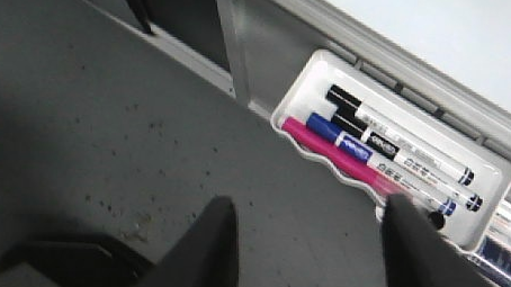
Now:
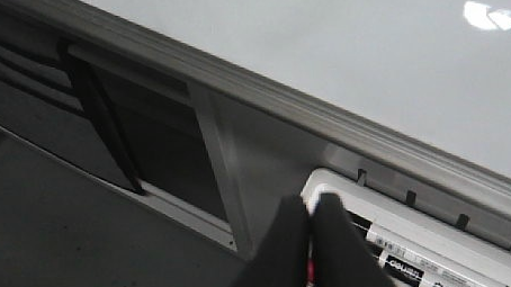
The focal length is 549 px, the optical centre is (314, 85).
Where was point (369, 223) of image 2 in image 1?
[359, 102]
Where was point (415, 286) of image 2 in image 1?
[391, 159]
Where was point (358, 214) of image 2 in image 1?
[351, 93]
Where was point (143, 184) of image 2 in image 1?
[152, 26]
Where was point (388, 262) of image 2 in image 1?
[371, 137]
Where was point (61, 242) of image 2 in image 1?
[67, 59]
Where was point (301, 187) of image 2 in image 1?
[303, 63]
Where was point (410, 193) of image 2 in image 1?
[400, 83]
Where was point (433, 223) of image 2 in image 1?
[415, 109]
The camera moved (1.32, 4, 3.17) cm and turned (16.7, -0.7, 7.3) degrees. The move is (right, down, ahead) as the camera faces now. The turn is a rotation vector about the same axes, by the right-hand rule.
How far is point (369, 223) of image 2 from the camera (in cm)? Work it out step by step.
Same point in image 1: (359, 102)
Lens distortion: small
Without the rotation = (359, 102) rotated by (-16.7, 0.7, -7.3) degrees = (381, 261)
Shift in y = 261 - 223 = 38 px
Pixels from centre = 261 - 85 = 176 px
Depth = (focal length × move down - pixels from centre × move ahead) / shift = (549 × 4 - 176 × 3.17) / 38 = (2196 - 557.92) / 38 = 1638.08 / 38 = 43.1 cm
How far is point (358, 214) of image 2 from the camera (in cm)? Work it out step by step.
Same point in image 1: (351, 93)
Lens distortion: small
Without the rotation = (351, 93) rotated by (-16.7, 0.7, -7.3) degrees = (371, 252)
Shift in y = 252 - 214 = 38 px
Pixels from centre = 252 - 85 = 167 px
Depth = (focal length × move down - pixels from centre × move ahead) / shift = (549 × 4 - 167 × 3.17) / 38 = (2196 - 529.39) / 38 = 1666.61 / 38 = 43.9 cm
